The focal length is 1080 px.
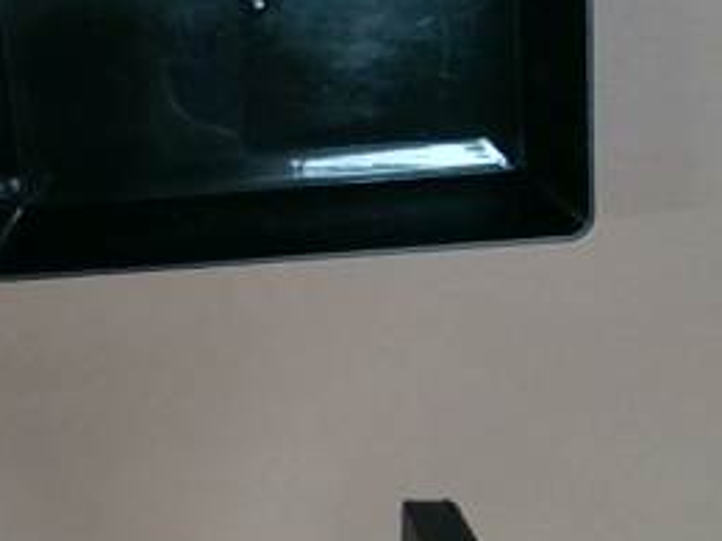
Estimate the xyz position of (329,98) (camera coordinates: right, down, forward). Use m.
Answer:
(-0.019, -0.102, 0.637)

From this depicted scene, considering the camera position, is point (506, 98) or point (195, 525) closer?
point (506, 98)

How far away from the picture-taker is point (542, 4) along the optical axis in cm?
60.4

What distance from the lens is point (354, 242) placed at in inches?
23.41

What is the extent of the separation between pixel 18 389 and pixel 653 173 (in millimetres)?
413

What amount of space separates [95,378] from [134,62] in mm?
207

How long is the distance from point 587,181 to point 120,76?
0.266 m

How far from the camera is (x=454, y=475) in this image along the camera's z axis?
0.732m

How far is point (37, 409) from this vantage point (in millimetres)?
686

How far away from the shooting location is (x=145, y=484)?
71.2 cm

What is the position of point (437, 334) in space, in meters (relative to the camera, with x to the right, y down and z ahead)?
(0.044, 0.038, 0.697)

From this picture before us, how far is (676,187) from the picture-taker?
0.680 m

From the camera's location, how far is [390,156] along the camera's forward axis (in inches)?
25.75

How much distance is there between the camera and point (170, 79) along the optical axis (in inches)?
24.48

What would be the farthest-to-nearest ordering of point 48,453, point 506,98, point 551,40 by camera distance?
point 48,453, point 506,98, point 551,40

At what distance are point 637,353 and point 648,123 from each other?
0.477 feet

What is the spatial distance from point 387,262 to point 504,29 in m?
0.156

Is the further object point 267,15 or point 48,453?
point 48,453

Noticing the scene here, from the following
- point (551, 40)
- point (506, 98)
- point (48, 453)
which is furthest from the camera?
point (48, 453)

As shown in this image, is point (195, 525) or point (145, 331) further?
point (195, 525)

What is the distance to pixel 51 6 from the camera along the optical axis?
1.961ft

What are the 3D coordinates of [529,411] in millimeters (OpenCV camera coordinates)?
(101, 86, 722)

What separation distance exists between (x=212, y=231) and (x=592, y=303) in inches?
9.57
